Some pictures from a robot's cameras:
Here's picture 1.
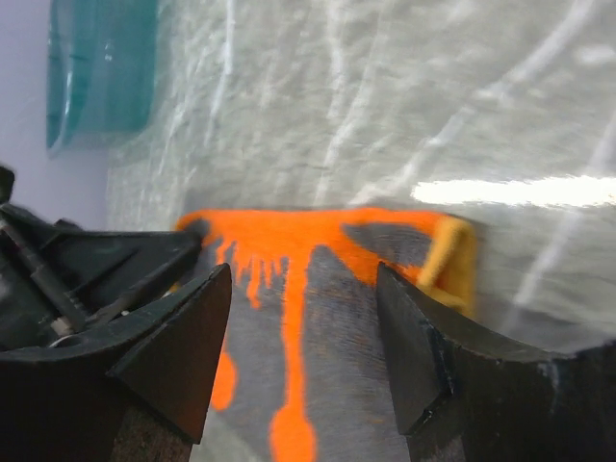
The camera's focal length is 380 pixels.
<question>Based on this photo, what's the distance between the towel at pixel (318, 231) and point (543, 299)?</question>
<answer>10.0 centimeters</answer>
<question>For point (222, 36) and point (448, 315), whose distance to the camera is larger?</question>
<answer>point (222, 36)</answer>
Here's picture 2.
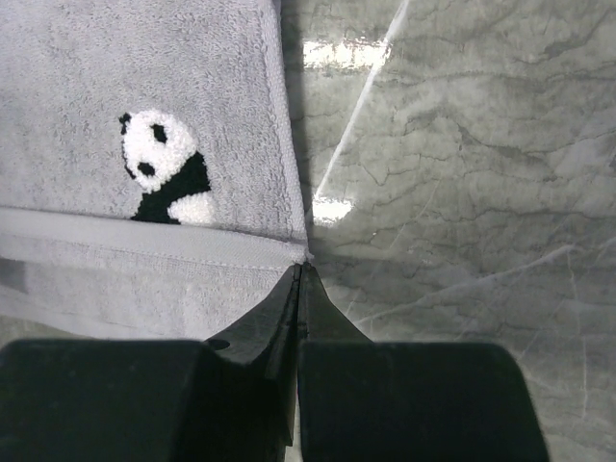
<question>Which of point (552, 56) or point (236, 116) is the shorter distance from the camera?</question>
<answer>point (552, 56)</answer>
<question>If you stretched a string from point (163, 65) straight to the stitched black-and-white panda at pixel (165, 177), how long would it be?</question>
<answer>4.5 centimeters</answer>
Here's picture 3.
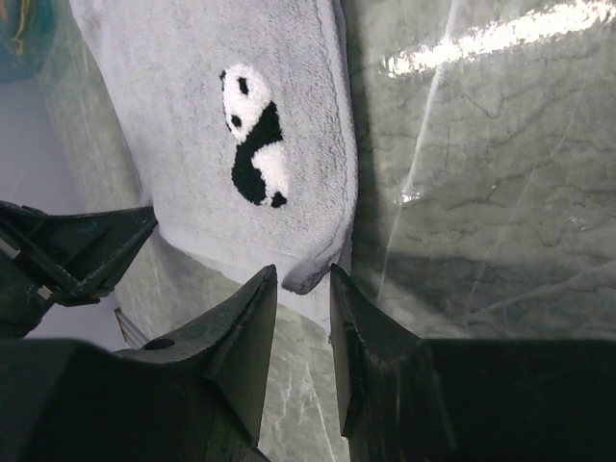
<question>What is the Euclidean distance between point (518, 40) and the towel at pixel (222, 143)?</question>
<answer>14.5 centimeters</answer>
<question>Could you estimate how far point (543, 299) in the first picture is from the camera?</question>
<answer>11.0 centimeters</answer>
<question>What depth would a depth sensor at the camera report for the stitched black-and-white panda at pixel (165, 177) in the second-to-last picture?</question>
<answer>16.3 centimeters</answer>
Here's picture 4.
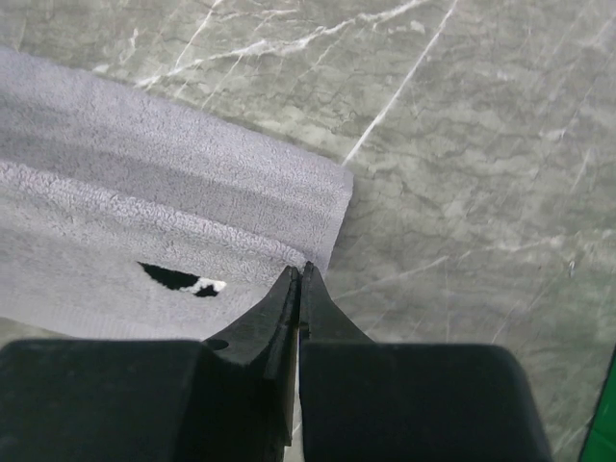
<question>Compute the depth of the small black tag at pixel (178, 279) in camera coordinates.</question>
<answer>20.1 centimeters</answer>
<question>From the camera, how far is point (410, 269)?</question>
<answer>22.6 centimeters</answer>
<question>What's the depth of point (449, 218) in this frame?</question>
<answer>22.6 centimeters</answer>
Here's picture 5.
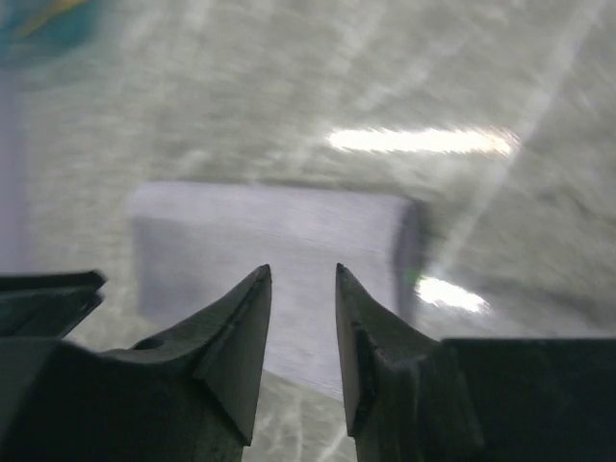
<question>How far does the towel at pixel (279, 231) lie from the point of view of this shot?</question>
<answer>25.0 centimeters</answer>
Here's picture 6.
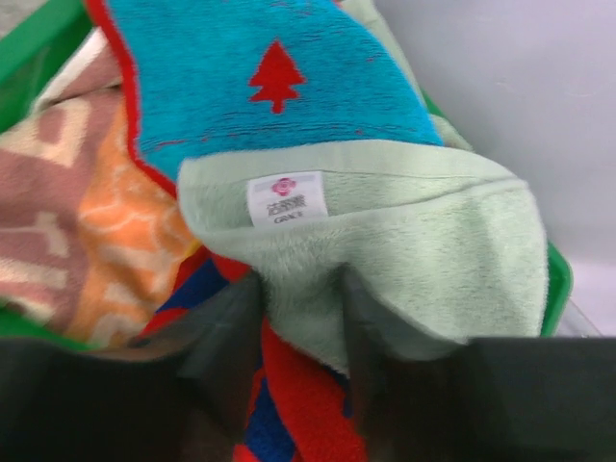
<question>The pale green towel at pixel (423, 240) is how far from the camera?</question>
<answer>14.4 centimeters</answer>
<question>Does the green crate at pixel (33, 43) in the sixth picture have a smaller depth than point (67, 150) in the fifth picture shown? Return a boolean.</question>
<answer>true</answer>
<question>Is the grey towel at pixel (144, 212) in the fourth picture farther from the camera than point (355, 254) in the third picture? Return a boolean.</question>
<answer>true</answer>
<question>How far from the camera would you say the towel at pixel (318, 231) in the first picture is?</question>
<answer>18.2 centimeters</answer>
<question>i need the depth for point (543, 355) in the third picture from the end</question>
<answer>24.1 centimeters</answer>
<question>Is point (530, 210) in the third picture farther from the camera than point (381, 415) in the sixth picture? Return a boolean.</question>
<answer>true</answer>
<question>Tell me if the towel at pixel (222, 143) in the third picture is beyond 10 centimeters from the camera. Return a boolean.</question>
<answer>true</answer>
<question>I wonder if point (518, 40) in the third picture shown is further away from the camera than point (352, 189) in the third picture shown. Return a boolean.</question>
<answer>false</answer>
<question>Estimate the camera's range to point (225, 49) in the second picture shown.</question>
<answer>13.6 centimeters</answer>
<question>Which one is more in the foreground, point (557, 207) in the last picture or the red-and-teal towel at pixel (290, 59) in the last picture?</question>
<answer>the red-and-teal towel at pixel (290, 59) in the last picture</answer>
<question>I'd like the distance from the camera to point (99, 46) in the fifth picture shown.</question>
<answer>39.9 centimeters</answer>
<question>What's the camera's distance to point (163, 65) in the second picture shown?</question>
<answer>14.7 centimeters</answer>
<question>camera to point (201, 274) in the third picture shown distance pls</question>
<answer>31.0 centimeters</answer>
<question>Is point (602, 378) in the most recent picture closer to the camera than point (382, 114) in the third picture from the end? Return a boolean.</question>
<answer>true</answer>
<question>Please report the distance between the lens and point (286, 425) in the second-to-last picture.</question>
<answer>27.5 centimeters</answer>
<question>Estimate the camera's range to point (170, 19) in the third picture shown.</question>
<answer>19.5 centimeters</answer>
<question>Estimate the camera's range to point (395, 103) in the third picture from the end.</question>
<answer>21.6 centimeters</answer>
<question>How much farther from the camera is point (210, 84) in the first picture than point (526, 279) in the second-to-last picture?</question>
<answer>13.4 centimeters</answer>
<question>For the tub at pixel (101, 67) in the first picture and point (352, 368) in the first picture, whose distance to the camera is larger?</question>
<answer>the tub at pixel (101, 67) in the first picture</answer>
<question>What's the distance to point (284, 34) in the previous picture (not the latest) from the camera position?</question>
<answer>24.2 centimeters</answer>
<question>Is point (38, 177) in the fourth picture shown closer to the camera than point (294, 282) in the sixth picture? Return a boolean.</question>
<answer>false</answer>
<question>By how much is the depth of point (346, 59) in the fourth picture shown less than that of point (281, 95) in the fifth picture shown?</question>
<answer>3.8 centimeters</answer>
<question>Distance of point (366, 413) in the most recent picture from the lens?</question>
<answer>7.9 centimeters</answer>
